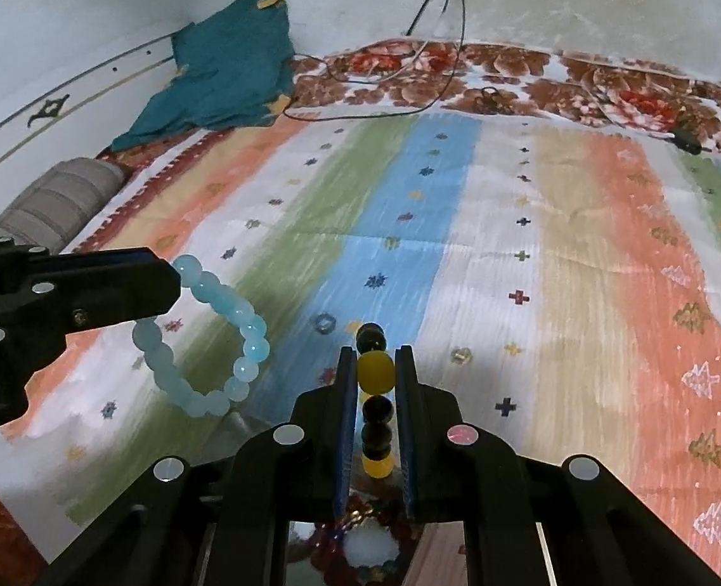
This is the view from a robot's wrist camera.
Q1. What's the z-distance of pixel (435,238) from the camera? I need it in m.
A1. Pixel (435,238) sits about 0.428 m away.

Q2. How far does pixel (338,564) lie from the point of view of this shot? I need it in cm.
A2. 20.6 cm.

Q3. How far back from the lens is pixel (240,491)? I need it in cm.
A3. It's roughly 6.4 cm from the lens.

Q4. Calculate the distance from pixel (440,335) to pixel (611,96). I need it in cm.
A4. The distance is about 73.4 cm.

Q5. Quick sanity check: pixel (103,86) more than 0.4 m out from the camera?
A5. Yes

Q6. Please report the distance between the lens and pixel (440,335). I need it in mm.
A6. Close to 335 mm.

